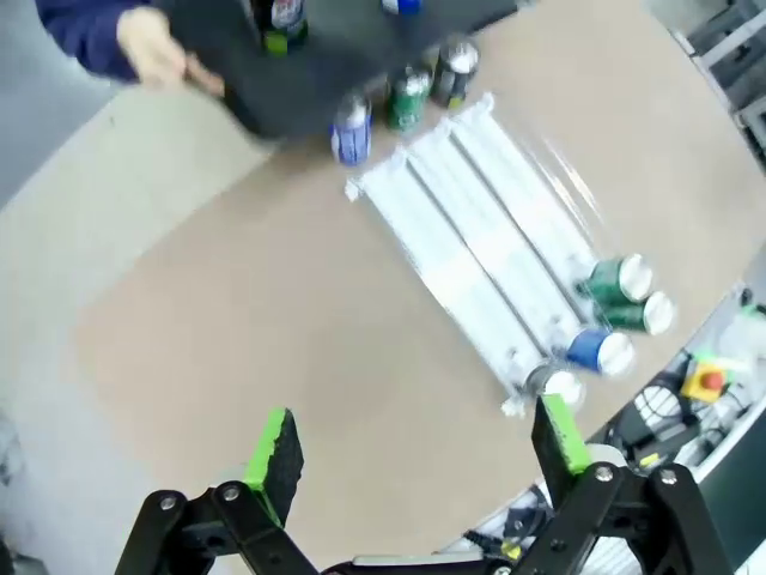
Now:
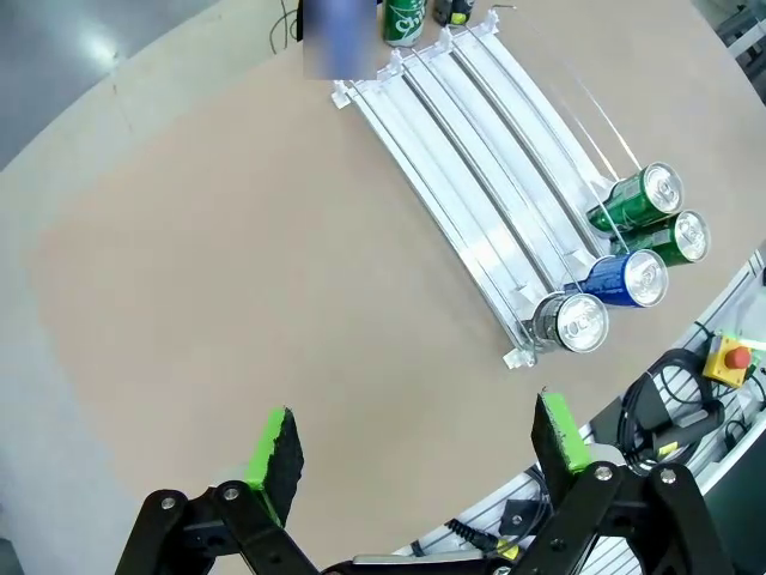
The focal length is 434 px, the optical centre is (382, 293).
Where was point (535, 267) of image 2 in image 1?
[528, 332]
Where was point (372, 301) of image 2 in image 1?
[391, 370]
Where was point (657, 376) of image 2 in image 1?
[639, 397]
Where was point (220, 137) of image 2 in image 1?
[245, 229]
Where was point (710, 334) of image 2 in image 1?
[689, 356]
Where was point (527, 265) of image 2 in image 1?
[520, 331]
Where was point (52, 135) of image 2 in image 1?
[53, 171]
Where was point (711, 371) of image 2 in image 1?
[688, 391]
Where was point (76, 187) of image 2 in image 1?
[83, 222]
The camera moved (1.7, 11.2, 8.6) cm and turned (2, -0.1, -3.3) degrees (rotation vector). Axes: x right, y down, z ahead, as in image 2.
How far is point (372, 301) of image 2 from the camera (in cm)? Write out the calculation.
Match in image 1: (391, 370)
Lens distortion: small
With the camera's turn undone = (391, 370) rotated by (-2, 0.1, 3.3) degrees = (387, 386)
Parallax in y = 386 − 301 = 85 px
Pixels from centre = 386 − 293 = 93 px
Depth = (focal length × move down − pixels from centre × move ahead) ÷ parallax = (434 × 11.2 − 93 × 8.6) ÷ 85 = (4860.8 − 799.8) ÷ 85 = 4061 ÷ 85 = 47.8 cm
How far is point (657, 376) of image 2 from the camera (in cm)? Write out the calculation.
Match in image 1: (639, 397)
Lens distortion: too large to triangulate
Depth by eye ≈ 62.9 cm
